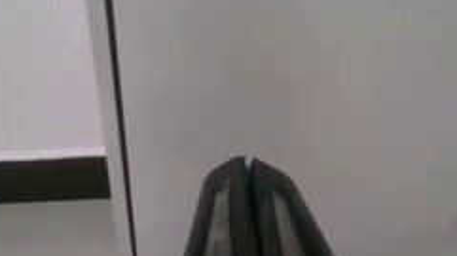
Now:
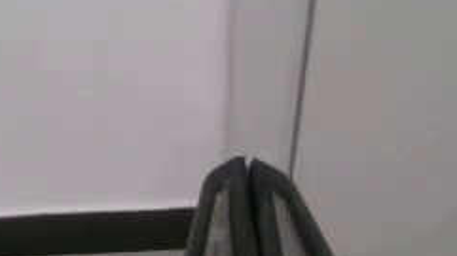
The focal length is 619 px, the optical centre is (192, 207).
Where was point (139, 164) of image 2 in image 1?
[23, 108]
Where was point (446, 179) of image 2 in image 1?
[323, 160]
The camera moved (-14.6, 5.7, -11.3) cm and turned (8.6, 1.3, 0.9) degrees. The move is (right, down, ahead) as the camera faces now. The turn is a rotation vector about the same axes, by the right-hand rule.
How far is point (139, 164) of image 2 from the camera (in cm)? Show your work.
In image 1: (23, 108)
Lens distortion: small
Corrected for the turn = (23, 108) rotated by (-8.6, -1.3, -0.9) degrees = (9, 204)
Parallax in x = 9 − 139 = -130 px
Pixels from centre = 9 − 192 = -183 px
Depth = (focal length × move right − pixels from centre × move ahead) ÷ parallax = (619 × (-14.6) − (-183) × (-11.3)) ÷ (-130) = (-9037.4 − 2067.9) ÷ (-130) = -11105.3 ÷ (-130) = 85.4 cm
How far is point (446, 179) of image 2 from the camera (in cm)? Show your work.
In image 1: (323, 160)
Lens distortion: small
Corrected for the turn = (323, 160) rotated by (-8.6, -1.3, -0.9) degrees = (308, 251)
Parallax in x = 308 − 446 = -138 px
Pixels from centre = 308 − 192 = 116 px
Depth = (focal length × move right − pixels from centre × move ahead) ÷ parallax = (619 × (-14.6) − 116 × (-11.3)) ÷ (-138) = (-9037.4 − (-1310.8)) ÷ (-138) = -7726.6 ÷ (-138) = 56.0 cm
